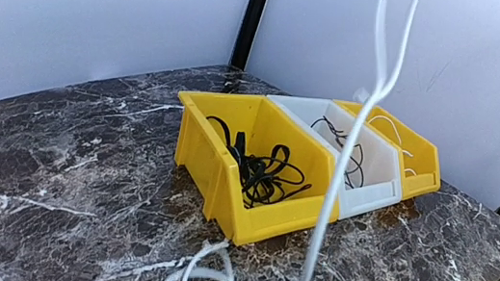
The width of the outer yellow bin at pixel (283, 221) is 16 centimeters.
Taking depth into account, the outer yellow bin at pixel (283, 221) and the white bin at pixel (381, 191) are 15 centimeters apart.
